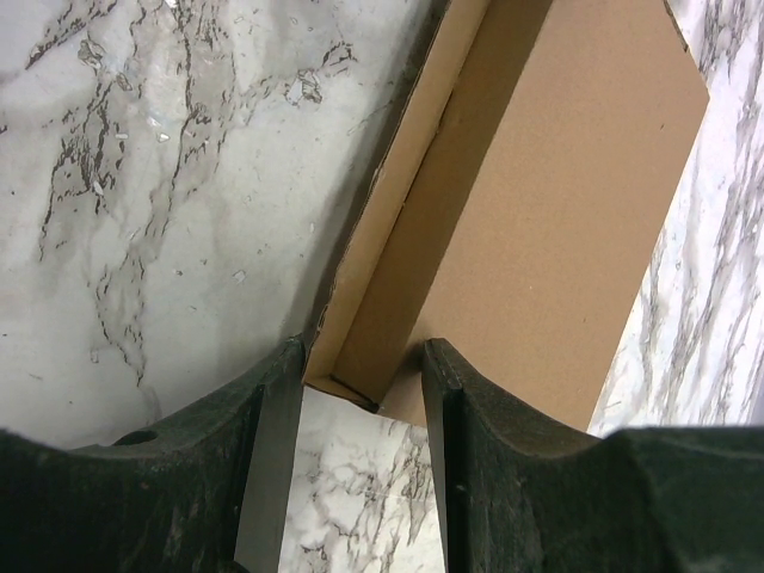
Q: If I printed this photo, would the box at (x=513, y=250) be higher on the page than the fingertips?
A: Yes.
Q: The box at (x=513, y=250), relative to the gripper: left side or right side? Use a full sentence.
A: To center on the box, the arm must translate right.
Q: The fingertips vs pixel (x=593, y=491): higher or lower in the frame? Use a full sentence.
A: The fingertips are higher in the frame.
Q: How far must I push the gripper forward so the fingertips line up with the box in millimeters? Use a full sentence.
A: Along the gripper's pointing direction, the box lies ahead of the fingertips by 35mm.
